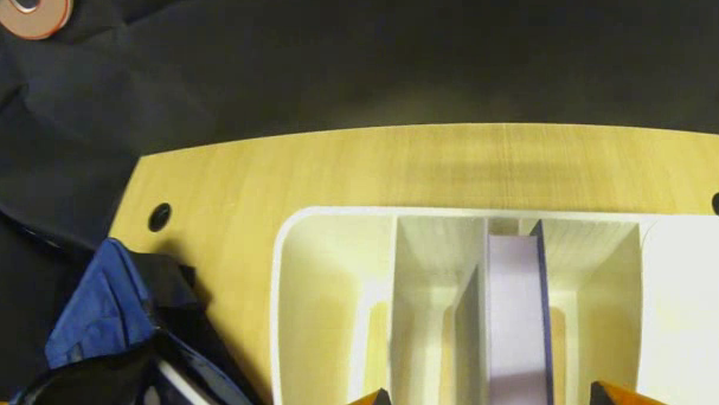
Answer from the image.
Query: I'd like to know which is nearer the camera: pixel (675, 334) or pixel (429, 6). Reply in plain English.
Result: Pixel (675, 334), it seems.
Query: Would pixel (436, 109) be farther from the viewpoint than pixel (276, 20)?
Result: Yes.
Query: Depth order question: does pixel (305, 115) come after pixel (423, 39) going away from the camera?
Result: Yes.
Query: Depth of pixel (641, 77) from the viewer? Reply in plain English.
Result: That's 28.7 centimeters.
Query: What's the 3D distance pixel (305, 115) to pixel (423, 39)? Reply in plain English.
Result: Around 21.7 centimeters, point to point.
